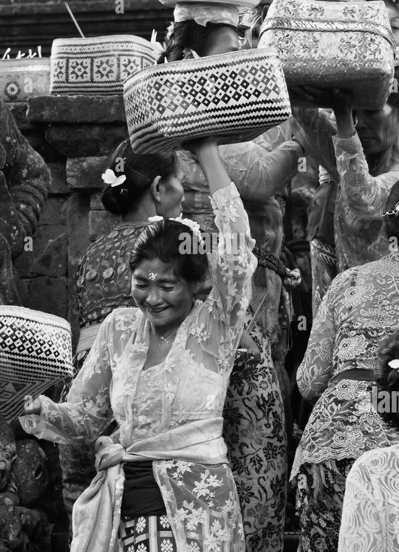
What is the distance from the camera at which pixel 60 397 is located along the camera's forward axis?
584 cm

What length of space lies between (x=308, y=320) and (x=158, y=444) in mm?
2027

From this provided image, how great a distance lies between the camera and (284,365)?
6319 millimetres

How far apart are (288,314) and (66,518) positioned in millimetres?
1087

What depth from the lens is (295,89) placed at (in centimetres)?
553

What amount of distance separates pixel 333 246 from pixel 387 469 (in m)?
2.34

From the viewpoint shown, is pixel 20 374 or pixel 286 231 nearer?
pixel 20 374

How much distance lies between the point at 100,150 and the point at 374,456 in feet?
10.1

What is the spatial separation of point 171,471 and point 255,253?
1.18 metres

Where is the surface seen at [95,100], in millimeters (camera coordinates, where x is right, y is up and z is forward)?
(-417, 699, 6639)

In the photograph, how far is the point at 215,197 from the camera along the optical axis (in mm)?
4851

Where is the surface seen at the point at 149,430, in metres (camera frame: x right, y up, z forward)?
(-0.15, -0.45, 4.81)

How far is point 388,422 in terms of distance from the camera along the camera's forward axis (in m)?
3.94

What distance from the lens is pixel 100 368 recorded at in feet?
16.4

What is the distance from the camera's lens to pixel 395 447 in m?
3.89

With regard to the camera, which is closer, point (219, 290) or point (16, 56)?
point (219, 290)

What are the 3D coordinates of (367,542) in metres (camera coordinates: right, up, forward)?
(0.38, -0.61, 3.80)

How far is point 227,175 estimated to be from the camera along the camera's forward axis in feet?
16.2

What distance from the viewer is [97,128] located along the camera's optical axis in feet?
21.8

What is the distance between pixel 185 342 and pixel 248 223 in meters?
0.44

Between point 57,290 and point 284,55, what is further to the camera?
point 57,290

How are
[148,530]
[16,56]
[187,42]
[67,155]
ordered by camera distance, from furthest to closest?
[16,56] → [67,155] → [187,42] → [148,530]

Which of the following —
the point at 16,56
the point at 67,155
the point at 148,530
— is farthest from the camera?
the point at 16,56
